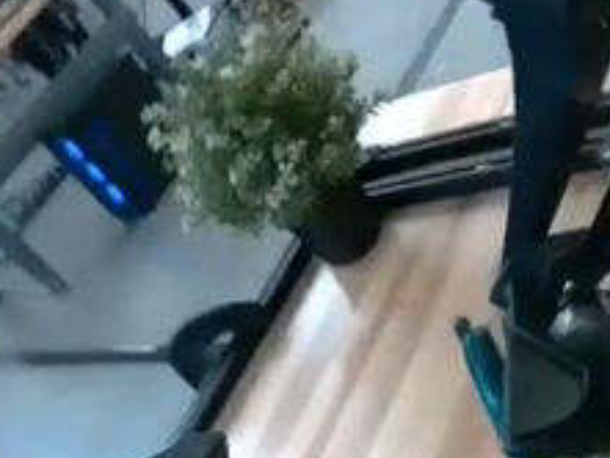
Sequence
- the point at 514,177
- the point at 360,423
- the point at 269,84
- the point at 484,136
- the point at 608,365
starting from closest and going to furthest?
1. the point at 608,365
2. the point at 514,177
3. the point at 360,423
4. the point at 269,84
5. the point at 484,136

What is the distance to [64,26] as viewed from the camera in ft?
12.558

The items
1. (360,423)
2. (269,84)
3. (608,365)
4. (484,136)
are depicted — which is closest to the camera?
(608,365)

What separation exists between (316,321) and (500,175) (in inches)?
7.86

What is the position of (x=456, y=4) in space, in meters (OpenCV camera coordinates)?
(0.547, -0.794, 3.252)

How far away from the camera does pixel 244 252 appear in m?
3.006

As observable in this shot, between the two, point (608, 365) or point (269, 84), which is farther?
point (269, 84)

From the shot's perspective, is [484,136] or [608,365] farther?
[484,136]

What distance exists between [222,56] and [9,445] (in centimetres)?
264.0

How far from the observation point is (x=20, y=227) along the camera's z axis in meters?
3.787

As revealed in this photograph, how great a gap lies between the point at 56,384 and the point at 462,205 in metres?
2.654

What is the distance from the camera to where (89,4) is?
3.891 meters

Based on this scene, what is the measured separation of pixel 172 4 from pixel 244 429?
418.3 cm

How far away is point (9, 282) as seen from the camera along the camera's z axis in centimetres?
391.3

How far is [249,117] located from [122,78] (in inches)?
121.55

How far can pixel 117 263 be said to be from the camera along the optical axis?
3.603 m

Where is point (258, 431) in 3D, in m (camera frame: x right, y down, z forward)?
(-0.037, 0.161, 0.703)

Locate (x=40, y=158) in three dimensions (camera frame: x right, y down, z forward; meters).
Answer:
(-1.079, -0.278, 3.837)

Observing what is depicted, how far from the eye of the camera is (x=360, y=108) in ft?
2.399

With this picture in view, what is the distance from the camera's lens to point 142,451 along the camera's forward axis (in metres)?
2.507

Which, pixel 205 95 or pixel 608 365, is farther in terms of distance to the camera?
pixel 205 95

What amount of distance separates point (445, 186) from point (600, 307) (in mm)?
571

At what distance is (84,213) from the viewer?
4.030m
